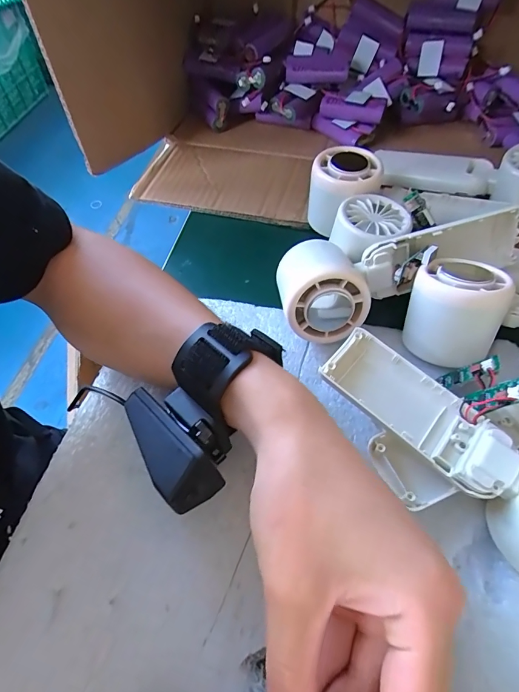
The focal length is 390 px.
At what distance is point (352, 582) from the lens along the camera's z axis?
130 millimetres

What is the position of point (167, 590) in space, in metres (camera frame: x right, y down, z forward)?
(-0.047, 0.125, 0.198)

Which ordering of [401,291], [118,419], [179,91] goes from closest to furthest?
1. [118,419]
2. [401,291]
3. [179,91]

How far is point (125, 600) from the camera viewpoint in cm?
19.6

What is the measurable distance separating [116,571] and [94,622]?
23 millimetres

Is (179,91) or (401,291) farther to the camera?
(179,91)

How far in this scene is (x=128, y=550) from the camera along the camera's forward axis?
20.7 centimetres

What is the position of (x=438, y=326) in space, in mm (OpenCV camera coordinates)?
(110, -12, 238)

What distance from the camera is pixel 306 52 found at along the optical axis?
0.43m

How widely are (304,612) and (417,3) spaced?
0.51 meters

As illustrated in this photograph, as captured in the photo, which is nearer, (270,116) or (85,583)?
(85,583)

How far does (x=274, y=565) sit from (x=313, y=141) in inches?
16.77

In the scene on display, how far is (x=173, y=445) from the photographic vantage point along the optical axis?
0.19m

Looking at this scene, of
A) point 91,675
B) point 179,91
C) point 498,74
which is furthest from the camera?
point 179,91

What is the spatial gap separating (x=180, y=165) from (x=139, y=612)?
15.62 inches

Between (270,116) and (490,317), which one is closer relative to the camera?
(490,317)

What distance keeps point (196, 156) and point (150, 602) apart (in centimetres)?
40.1

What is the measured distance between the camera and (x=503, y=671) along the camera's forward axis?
0.18 m

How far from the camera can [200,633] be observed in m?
0.19

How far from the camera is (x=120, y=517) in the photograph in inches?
8.48

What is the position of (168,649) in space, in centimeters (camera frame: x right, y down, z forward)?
(-4.4, 14.5, 18.6)

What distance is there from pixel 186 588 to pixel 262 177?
35.9 cm

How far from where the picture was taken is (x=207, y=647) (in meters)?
0.19
